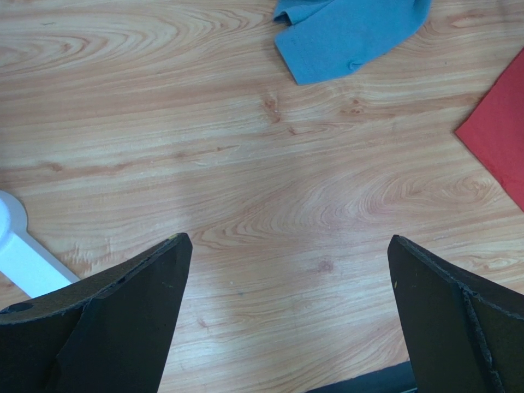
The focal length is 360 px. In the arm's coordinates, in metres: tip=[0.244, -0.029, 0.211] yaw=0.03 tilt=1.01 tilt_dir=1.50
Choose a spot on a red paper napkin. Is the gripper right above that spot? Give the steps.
Red paper napkin: pixel (510, 132)
Going straight down, the gripper lands at: (256, 244)
Gap right in the picture ≈ 0.291 m
Gap up in the picture ≈ 0.132 m
Picture right, in the arm's axes = (cos(yaw), sin(yaw)) = (cos(0.03), sin(0.03)) = (1.000, 0.030)
Picture up, in the arm's axes = (-sin(yaw), cos(yaw)) = (-0.030, 1.000)
Move = gap right × picture right + gap up × picture up = 0.291 × (1.000, 0.030) + 0.132 × (-0.030, 1.000) = (0.287, 0.141) m
Target = tip + move = (0.244, -0.029) + (0.287, 0.141) = (0.531, 0.112) m
Distance to move = √(0.287² + 0.141²) = 0.320 m
Lined up (within 0.02 m)? 0.320 ≥ 0.02, so no
